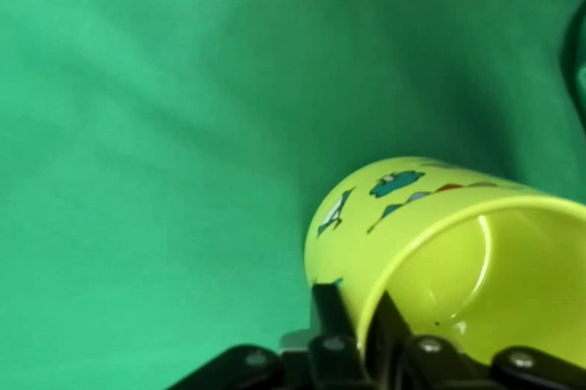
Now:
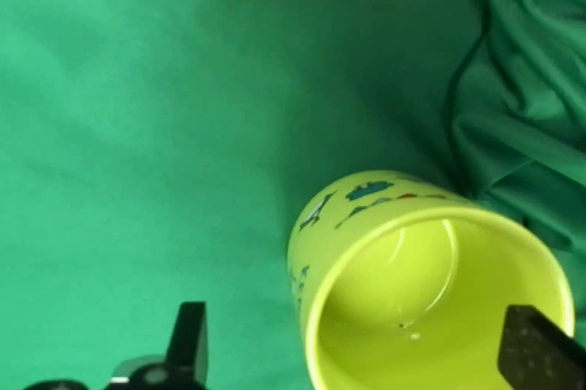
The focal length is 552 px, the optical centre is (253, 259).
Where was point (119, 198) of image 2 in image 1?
[204, 183]
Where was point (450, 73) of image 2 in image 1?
[569, 16]
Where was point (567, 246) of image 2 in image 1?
out of view
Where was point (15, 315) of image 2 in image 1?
[102, 314]
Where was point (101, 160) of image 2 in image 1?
[184, 144]
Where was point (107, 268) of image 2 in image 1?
[194, 259]
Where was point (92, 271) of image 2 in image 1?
[180, 263]
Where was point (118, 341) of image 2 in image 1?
[209, 336]
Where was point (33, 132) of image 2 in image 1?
[113, 120]
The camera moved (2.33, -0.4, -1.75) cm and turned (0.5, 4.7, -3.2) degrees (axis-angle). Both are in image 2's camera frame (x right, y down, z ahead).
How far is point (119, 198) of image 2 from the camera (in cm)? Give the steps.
Match in image 1: (204, 183)
Lens distortion: small
With the camera's turn undone = (204, 183) rotated by (-0.5, -4.7, 3.2) degrees = (162, 183)
Shift in x = 162 - 119 = 43 px
Pixels from centre = 162 - 253 = -91 px
Depth = (focal length × move right - pixels from centre × move ahead) / shift = (552 × 2.33 - (-91) × (-1.75)) / 43 = (1286.16 - 159.25) / 43 = 1126.91 / 43 = 26.2 cm
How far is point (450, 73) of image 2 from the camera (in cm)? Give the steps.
Match in image 1: (569, 16)
Lens distortion: small
With the camera's turn undone = (569, 16) rotated by (-0.5, -4.7, 3.2) degrees = (523, 48)
Shift in x = 523 - 450 = 73 px
Pixels from centre = 523 - 253 = 270 px
Depth = (focal length × move right - pixels from centre × move ahead) / shift = (552 × 2.33 - 270 × (-1.75)) / 73 = (1286.16 - (-472.5)) / 73 = 1758.66 / 73 = 24.1 cm
